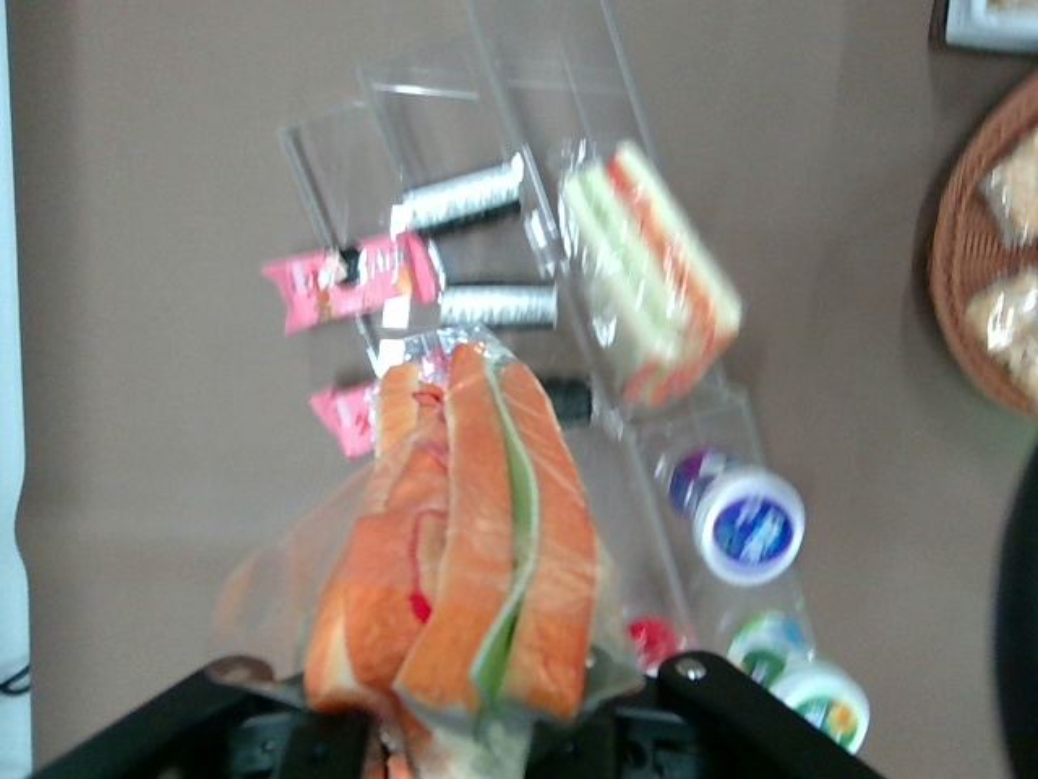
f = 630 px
- I'm about to grab the white lid near column 748, row 528. How wide is it, in cm? A rough figure will do.
- 6 cm
